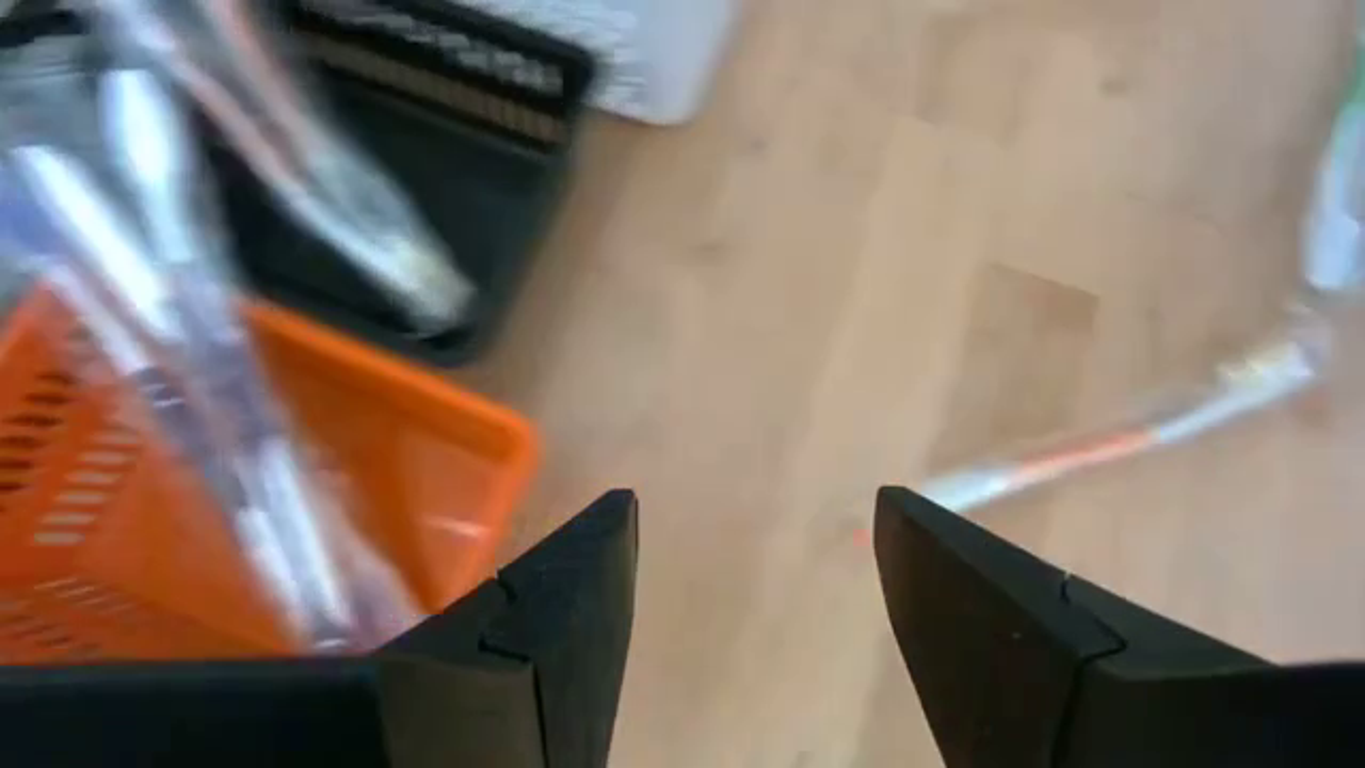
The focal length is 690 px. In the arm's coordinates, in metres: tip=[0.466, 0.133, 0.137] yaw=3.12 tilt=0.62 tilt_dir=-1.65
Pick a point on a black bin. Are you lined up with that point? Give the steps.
Black bin: at (446, 148)
Going straight down, the gripper lands at: (703, 551)
Error right in the image: about -0.098 m
Error up in the image: about 0.151 m
Image right, in the arm's axes = (cos(yaw), sin(yaw)) = (cos(3.12), sin(3.12)) = (-1.000, 0.022)
Image up, in the arm's axes = (-sin(yaw), cos(yaw)) = (-0.022, -1.000)
Move = error right * image right + error up * image up = -0.098 * (-1.000, 0.022) + 0.151 * (-0.022, -1.000) = (0.095, -0.153) m
Goal = tip + move = (0.466, 0.133) + (0.095, -0.153) = (0.561, -0.020) m
Distance to move = sqrt(0.095^2 + (-0.153)^2) = 0.180 m
Lined up (within 0.02 m)? 0.180 >= 0.02, so no
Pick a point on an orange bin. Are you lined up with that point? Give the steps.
Orange bin: at (129, 491)
Going straight down, the gripper lands at: (703, 551)
Error right in the image: about -0.197 m
Error up in the image: about 0.019 m
Image right, in the arm's axes = (cos(yaw), sin(yaw)) = (cos(3.12), sin(3.12)) = (-1.000, 0.022)
Image up, in the arm's axes = (-sin(yaw), cos(yaw)) = (-0.022, -1.000)
Move = error right * image right + error up * image up = -0.197 * (-1.000, 0.022) + 0.019 * (-0.022, -1.000) = (0.197, -0.023) m
Goal = tip + move = (0.466, 0.133) + (0.197, -0.023) = (0.663, 0.110) m
Distance to move = sqrt(0.197^2 + (-0.023)^2) = 0.198 m
Lined up (within 0.02 m)? 0.198 >= 0.02, so no
